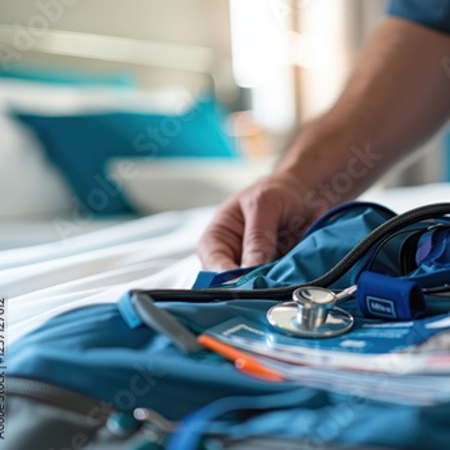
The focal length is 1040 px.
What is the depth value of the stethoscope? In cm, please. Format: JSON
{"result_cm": 68}
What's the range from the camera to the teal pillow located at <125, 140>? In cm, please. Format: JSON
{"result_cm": 217}
